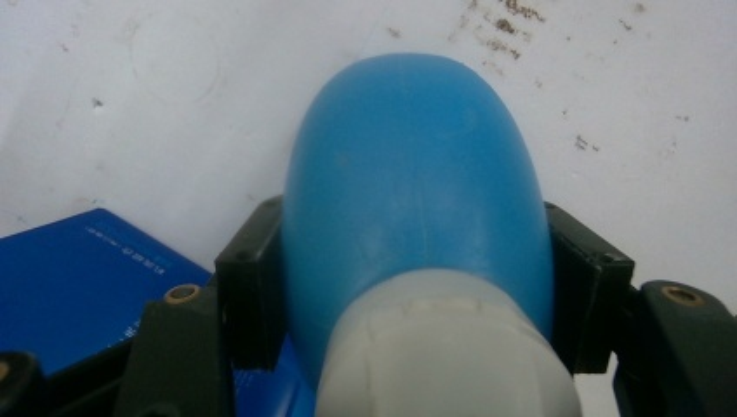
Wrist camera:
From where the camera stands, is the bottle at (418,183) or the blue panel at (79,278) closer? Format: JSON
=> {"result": "bottle"}
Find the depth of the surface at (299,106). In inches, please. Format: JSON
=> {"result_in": 8.5}
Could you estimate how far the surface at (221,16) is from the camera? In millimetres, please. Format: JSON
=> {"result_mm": 205}
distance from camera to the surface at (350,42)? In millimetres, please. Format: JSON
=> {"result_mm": 207}
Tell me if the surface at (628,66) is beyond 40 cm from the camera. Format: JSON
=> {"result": false}
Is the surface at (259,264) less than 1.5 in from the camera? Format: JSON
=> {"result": false}
